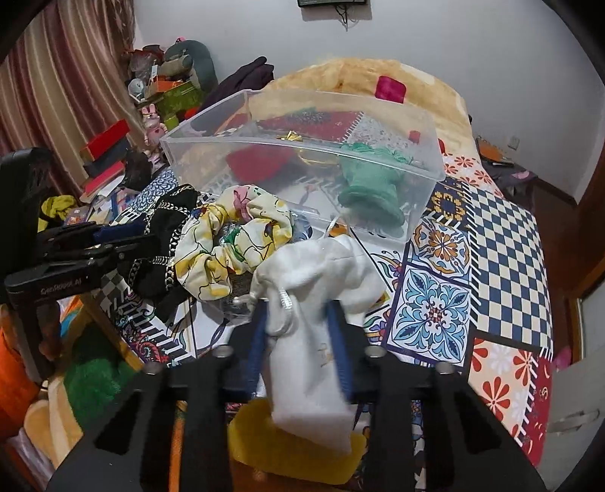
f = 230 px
How far is the white drawstring pouch at 318,303 from where the picture was taken, in centimeters? Round it.
=> Close to 11 cm.
How far from the camera would you say pixel 190,105 is, in centimeters? Round it.
=> It's 131 cm away.
Would you say the patchwork cover at 492,235 lies more than 9 cm from where the camera is? Write 1 for yes and 0 for no.
=> 1
